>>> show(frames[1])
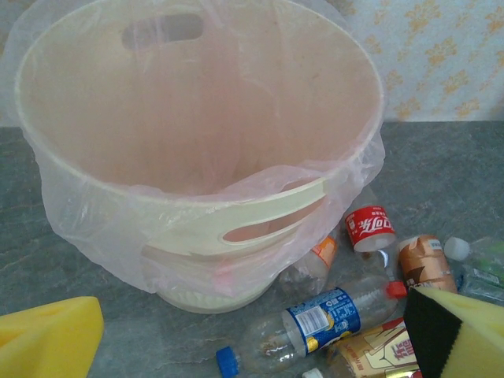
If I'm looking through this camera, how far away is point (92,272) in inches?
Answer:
17
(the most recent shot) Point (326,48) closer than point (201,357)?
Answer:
Yes
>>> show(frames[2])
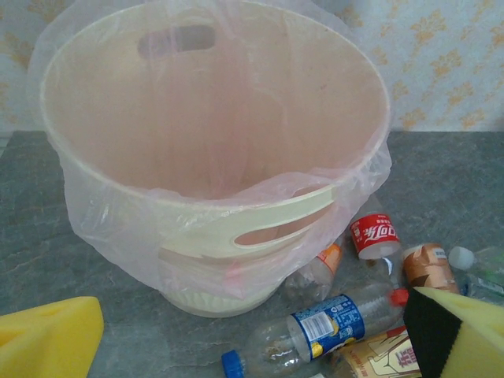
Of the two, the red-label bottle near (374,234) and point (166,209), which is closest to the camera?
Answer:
point (166,209)
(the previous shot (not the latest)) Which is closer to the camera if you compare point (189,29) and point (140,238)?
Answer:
point (140,238)
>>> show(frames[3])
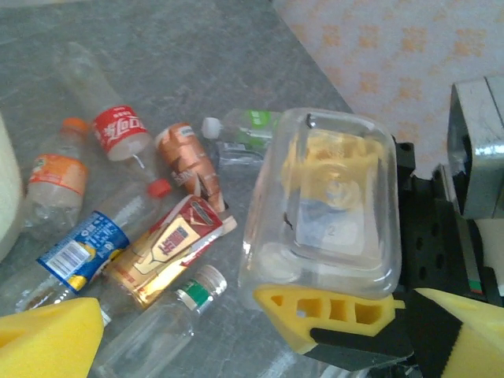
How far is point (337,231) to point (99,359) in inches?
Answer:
12
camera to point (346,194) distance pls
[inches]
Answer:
5
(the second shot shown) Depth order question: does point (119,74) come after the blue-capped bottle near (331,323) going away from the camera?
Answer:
No
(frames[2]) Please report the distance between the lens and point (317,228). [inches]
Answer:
8
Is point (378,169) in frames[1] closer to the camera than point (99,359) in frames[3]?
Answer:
Yes
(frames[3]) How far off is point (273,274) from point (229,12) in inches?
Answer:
27
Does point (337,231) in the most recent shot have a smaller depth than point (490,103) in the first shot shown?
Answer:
Yes
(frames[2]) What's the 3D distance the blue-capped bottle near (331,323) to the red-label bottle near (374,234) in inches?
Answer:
6
